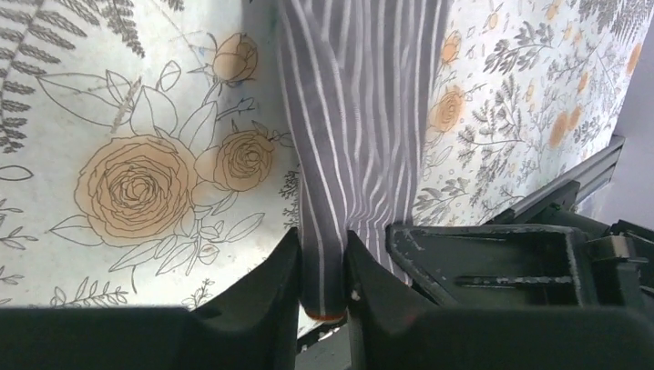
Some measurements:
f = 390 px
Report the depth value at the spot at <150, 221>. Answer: Its depth is about 14.2 centimetres.
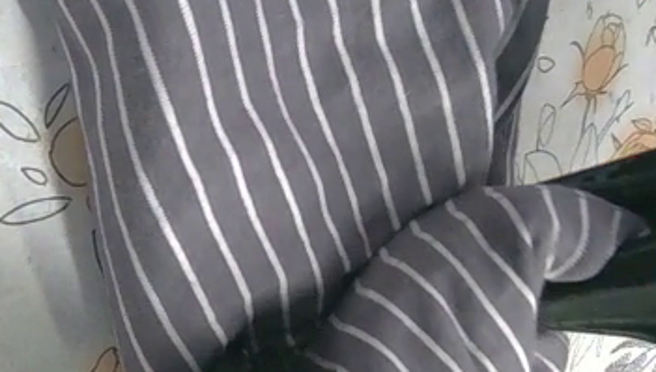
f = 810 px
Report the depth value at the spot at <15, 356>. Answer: Its depth is about 12.3 centimetres.
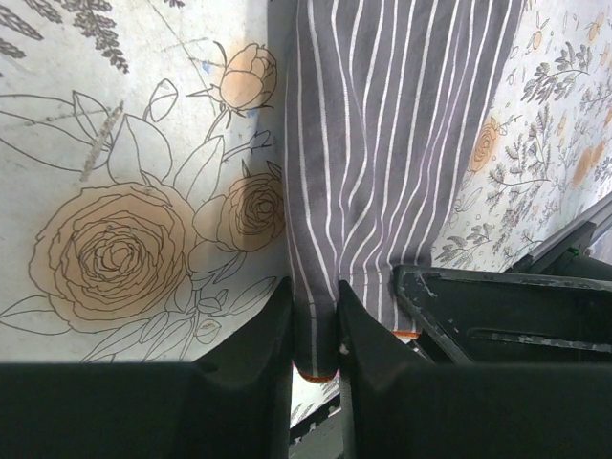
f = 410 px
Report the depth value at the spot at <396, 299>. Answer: Its depth is about 16.7 centimetres.
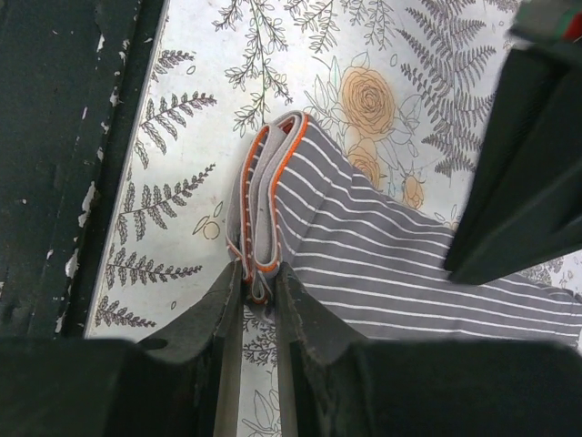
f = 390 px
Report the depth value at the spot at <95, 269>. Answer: Its depth is about 13.6 centimetres.
